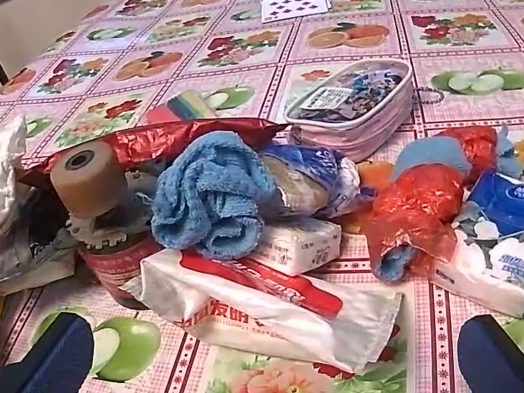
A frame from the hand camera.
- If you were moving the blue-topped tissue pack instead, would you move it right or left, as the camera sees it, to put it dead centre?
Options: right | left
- left
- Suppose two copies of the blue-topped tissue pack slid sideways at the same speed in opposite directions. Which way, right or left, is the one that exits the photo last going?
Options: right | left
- left
